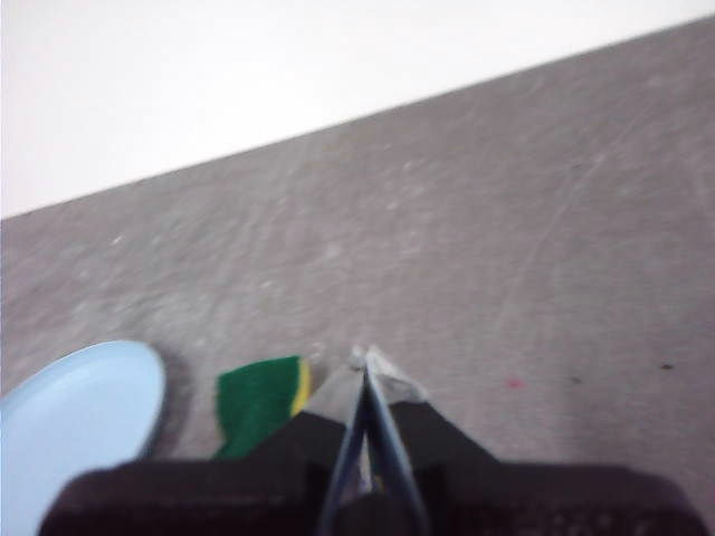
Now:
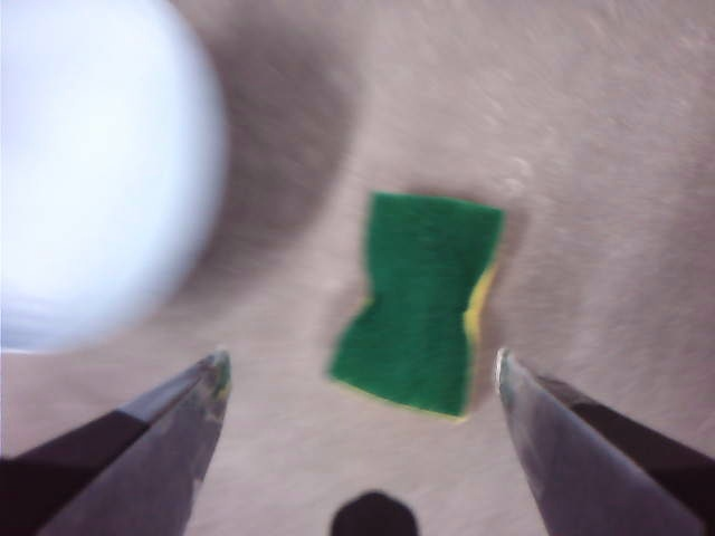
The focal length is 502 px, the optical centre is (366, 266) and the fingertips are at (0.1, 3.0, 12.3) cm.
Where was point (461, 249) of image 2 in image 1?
[277, 382]
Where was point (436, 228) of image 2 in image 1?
[258, 376]
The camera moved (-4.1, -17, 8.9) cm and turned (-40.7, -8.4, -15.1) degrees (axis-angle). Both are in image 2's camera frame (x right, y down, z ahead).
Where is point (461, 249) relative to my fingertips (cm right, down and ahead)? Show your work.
In image 1: (277, 382)
Lens distortion: small
With the camera's turn undone = (277, 382) rotated by (40.7, 8.4, 15.1) degrees = (371, -13)
Shift in y = -13 - 249 = -262 px
Pixels from centre = -13 - 266 = -279 px
Depth = (focal length * move down - pixels from centre * move ahead) / shift = (502 * (-17) - (-279) * 8.9) / (-262) = (-8534 - (-2483.1)) / (-262) = -6050.9 / (-262) = 23.1 cm
Right of the camera = (x - centre x) * depth / focal length = (461 - 366) * 23.1 / 502 = 4.4 cm
Down from the camera = (y - centre y) * depth / focal length = (249 - 266) * 23.1 / 502 = -0.8 cm
From the fingertips = (right, down, depth) - fingertips = (4.4, -0.8, 23.1) - (0.1, 3.0, 12.3) = (4.3, -3.8, 10.8) cm
Between the fingers? no
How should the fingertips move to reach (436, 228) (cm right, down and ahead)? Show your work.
In image 1: (258, 376)
Lens distortion: small
With the camera's turn undone = (258, 376) rotated by (40.7, 8.4, 15.1) degrees = (352, -26)
Shift in y = -26 - 228 = -254 px
Pixels from centre = -26 - 266 = -292 px
Depth = (focal length * move down - pixels from centre * move ahead) / shift = (502 * (-17) - (-292) * 8.9) / (-254) = (-8534 - (-2598.8)) / (-254) = -5935.2 / (-254) = 23.4 cm
Right of the camera = (x - centre x) * depth / focal length = (436 - 366) * 23.4 / 502 = 3.3 cm
Down from the camera = (y - centre y) * depth / focal length = (228 - 266) * 23.4 / 502 = -1.8 cm
From the fingertips = (right, down, depth) - fingertips = (3.3, -1.8, 23.4) - (0.1, 3.0, 12.3) = (3.2, -4.8, 11.1) cm
Between the fingers? no
